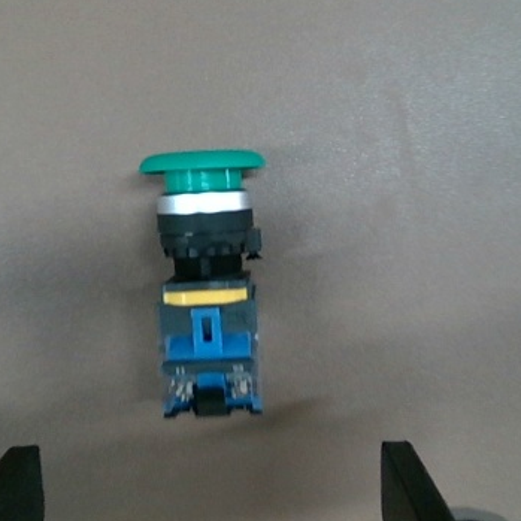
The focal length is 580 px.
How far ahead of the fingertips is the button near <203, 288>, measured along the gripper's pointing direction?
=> about 14mm
